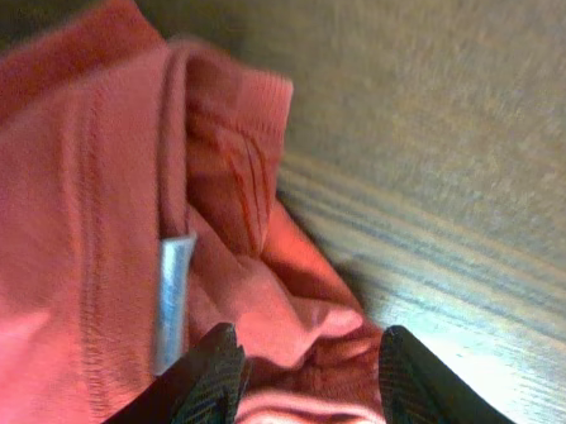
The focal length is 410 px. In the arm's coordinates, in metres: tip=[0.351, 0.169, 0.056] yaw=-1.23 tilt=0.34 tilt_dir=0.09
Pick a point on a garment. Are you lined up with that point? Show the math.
Garment: at (99, 147)
Going straight down, the gripper lands at: (294, 270)
Gap right in the image ≈ -0.059 m
Gap up in the image ≈ 0.046 m
Image right, in the arm's axes = (cos(yaw), sin(yaw)) = (cos(-1.23), sin(-1.23)) = (0.334, -0.942)
Image up, in the arm's axes = (-sin(yaw), cos(yaw)) = (0.942, 0.334)
Move = gap right × image right + gap up × image up = -0.059 × (0.334, -0.942) + 0.046 × (0.942, 0.334) = (0.024, 0.071) m
New position = tip + move = (0.351, 0.169) + (0.024, 0.071) = (0.375, 0.240) m
Length of the move = √(0.024² + 0.071²) = 0.075 m
Lined up (within 0.02 m)? 0.075 ≥ 0.02, so no
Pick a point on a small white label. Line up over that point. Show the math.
Small white label: at (177, 246)
Going straight down, the gripper lands at: (294, 270)
Gap right in the image ≈ -0.037 m
Gap up in the image ≈ 0.016 m
Image right, in the arm's axes = (cos(yaw), sin(yaw)) = (cos(-1.23), sin(-1.23)) = (0.334, -0.942)
Image up, in the arm's axes = (-sin(yaw), cos(yaw)) = (0.942, 0.334)
Move = gap right × image right + gap up × image up = -0.037 × (0.334, -0.942) + 0.016 × (0.942, 0.334) = (0.003, 0.040) m
New position = tip + move = (0.351, 0.169) + (0.003, 0.040) = (0.354, 0.209) m
Length of the move = √(0.003² + 0.040²) = 0.040 m
Lined up already (within 0.02 m)? 0.040 ≥ 0.02, so no
